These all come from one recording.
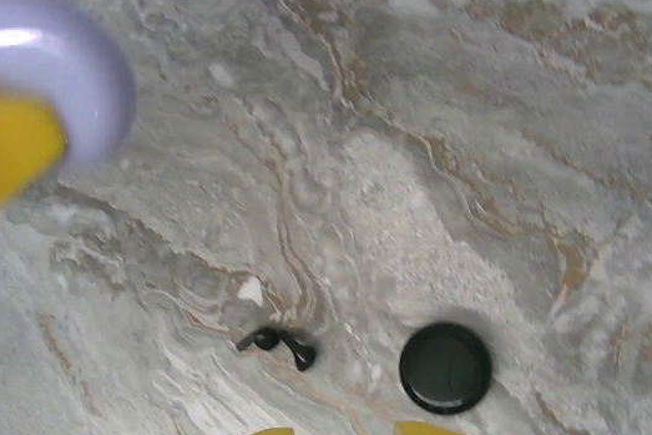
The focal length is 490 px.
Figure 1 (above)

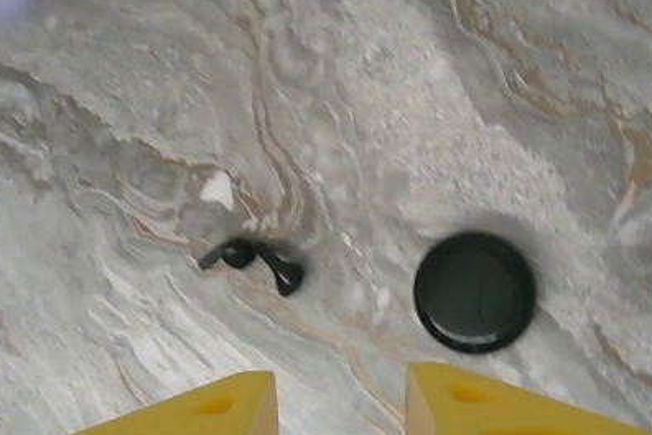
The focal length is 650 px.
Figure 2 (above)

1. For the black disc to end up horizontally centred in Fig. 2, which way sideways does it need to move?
left
